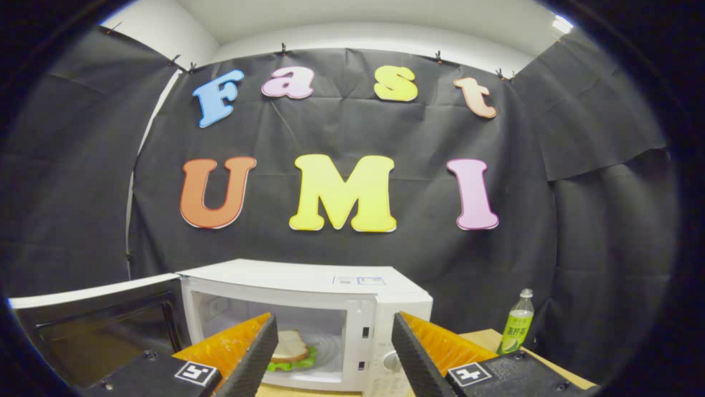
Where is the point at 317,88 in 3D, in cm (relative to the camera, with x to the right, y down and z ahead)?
(-13.3, -53.8, 87.7)

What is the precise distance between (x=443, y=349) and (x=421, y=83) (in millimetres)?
1118

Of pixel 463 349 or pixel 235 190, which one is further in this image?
pixel 235 190

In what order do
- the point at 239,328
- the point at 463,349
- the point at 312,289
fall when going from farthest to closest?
the point at 312,289, the point at 239,328, the point at 463,349

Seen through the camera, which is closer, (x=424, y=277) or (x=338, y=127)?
(x=424, y=277)

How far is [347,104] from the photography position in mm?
880

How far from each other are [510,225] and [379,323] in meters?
0.746

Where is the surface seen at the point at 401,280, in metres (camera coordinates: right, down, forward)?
(0.100, 0.178, 0.415)

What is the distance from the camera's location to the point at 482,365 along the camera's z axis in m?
0.060

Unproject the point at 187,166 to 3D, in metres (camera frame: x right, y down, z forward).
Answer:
(-0.652, -0.170, 0.743)

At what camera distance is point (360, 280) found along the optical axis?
0.409m

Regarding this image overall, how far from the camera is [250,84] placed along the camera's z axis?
866mm

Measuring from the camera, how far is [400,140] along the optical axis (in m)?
0.844

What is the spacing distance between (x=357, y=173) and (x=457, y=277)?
0.540 metres

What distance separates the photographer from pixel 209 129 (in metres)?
0.795

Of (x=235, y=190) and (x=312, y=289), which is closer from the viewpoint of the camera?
(x=312, y=289)

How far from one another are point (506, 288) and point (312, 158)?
918 millimetres

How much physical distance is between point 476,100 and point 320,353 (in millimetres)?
1233

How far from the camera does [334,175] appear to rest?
791 millimetres

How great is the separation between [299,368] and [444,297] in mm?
562

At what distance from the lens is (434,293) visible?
2.238 feet

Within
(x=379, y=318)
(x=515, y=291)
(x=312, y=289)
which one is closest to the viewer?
(x=379, y=318)

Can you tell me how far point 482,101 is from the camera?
889 mm
